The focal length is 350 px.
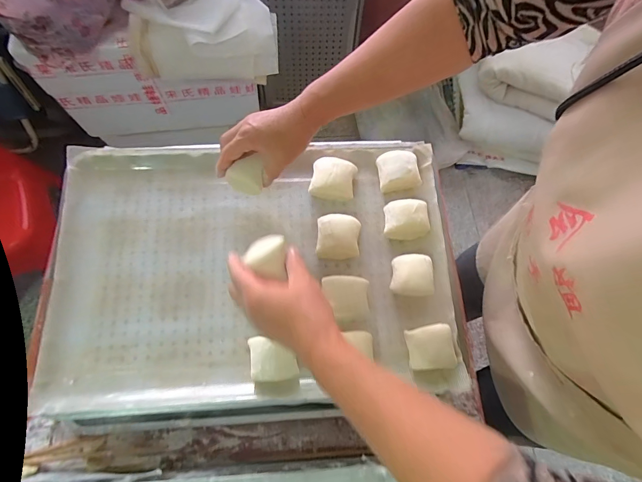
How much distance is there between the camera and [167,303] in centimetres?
50.6

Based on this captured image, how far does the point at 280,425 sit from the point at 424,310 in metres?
0.287

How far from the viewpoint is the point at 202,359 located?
1.596 ft

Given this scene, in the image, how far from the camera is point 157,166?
557mm

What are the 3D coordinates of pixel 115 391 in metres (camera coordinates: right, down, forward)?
(-0.277, 0.204, 0.467)

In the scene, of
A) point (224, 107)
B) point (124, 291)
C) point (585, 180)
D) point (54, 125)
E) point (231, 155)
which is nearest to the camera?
point (585, 180)

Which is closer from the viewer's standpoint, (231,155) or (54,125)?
(231,155)

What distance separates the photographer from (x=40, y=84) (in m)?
0.950

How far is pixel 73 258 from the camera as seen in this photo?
20.27 inches

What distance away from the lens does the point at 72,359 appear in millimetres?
475

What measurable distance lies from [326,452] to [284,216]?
0.370 meters

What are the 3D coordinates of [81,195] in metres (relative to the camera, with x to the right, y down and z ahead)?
(-0.374, -0.072, 0.541)

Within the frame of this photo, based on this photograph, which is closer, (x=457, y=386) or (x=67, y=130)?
(x=457, y=386)

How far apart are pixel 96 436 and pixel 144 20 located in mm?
916

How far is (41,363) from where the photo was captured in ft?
1.525

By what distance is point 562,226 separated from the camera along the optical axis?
234 millimetres

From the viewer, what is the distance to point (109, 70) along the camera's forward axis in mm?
944

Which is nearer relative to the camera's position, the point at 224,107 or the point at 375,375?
the point at 375,375

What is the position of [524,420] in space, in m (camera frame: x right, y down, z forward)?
(0.338, 0.297, 0.573)

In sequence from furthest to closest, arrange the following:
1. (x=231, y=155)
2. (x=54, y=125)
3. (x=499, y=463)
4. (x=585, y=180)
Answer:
(x=54, y=125)
(x=231, y=155)
(x=499, y=463)
(x=585, y=180)

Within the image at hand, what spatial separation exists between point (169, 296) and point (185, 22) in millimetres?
731

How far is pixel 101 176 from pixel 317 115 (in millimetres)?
371

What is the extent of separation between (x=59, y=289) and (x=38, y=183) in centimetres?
84.4
